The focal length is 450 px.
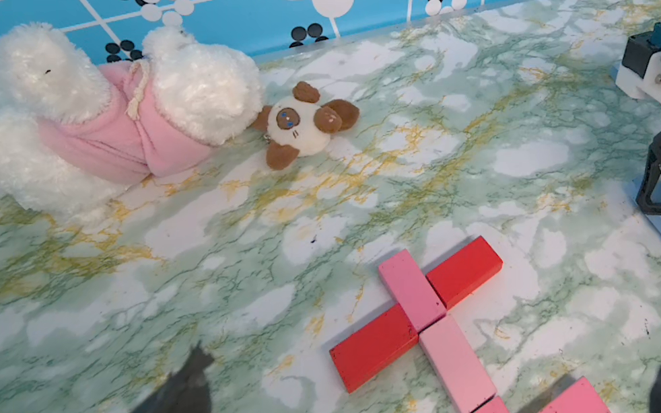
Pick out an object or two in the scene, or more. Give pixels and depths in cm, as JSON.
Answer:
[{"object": "crossbar", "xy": [465, 272], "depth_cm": 37.6}]

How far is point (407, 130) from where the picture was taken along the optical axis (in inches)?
19.15

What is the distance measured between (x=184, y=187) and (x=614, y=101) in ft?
1.561

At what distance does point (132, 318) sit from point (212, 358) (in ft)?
0.253

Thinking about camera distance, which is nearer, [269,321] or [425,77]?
[269,321]

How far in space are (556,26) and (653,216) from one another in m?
0.303

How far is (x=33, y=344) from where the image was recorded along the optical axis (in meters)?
0.416

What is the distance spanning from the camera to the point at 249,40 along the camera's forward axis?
0.601m

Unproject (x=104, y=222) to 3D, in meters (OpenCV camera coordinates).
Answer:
(-0.197, 0.008, 0.468)

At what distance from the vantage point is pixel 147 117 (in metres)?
0.399

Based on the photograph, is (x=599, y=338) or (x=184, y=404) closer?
(x=184, y=404)

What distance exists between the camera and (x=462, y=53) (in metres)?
0.544

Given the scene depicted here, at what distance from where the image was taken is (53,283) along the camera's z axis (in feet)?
1.452

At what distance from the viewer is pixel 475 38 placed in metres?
0.556

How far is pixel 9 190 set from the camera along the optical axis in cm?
41.6

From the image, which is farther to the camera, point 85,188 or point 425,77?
point 425,77

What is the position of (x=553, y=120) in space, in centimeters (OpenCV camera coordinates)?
(25.1, -9.0, 46.3)

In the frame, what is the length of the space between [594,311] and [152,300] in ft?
1.189
